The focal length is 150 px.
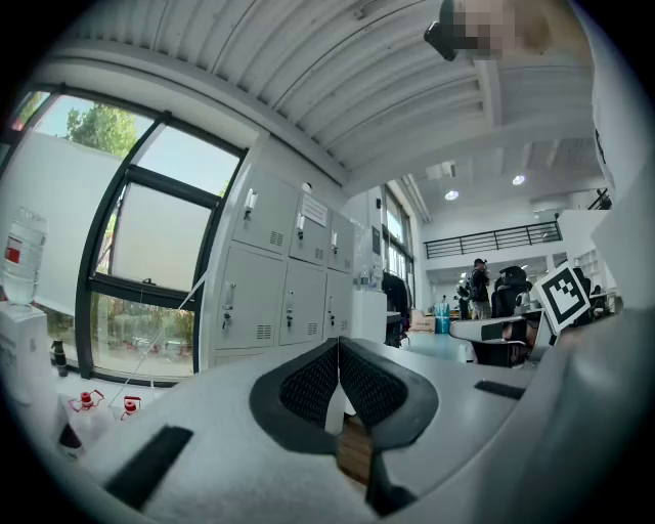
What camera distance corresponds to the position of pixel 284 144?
1.375 m

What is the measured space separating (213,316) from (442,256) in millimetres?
6867

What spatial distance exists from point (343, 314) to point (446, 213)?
22.369ft

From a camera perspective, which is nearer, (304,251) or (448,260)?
(304,251)

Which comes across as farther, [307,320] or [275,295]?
[307,320]

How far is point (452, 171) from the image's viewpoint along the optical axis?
348.5 centimetres

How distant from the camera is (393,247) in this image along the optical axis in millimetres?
3983

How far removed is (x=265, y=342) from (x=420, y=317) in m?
4.541

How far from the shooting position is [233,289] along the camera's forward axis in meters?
0.574

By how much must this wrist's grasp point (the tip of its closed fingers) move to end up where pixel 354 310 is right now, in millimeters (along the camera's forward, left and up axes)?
(1038, -175, -317)

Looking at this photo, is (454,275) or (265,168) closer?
(265,168)

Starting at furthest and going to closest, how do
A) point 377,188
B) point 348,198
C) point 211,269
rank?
point 377,188
point 348,198
point 211,269

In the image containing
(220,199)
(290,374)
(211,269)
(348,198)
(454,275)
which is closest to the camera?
(290,374)

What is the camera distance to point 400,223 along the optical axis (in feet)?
16.084

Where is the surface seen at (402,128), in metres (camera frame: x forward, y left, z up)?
(1.262, -0.772, 1.442)

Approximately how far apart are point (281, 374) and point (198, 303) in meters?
1.315

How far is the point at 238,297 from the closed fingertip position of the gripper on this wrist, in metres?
0.622

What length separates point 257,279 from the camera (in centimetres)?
65.4

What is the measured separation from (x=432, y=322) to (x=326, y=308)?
4244 mm

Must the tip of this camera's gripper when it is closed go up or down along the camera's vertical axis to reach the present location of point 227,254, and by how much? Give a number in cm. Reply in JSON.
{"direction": "up", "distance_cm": 8.7}

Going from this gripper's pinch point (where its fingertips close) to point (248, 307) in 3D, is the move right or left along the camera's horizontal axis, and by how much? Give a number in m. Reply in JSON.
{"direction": "left", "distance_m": 0.364}

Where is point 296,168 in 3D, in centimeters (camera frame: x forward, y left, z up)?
(147.9, 36.7, 100.4)

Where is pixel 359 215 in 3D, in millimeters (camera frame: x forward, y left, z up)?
(2297, -445, 723)

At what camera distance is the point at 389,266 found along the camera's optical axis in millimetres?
3429

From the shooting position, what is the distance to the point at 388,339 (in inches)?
72.44

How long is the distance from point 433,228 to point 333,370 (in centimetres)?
713.8

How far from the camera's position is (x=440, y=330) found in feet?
11.866
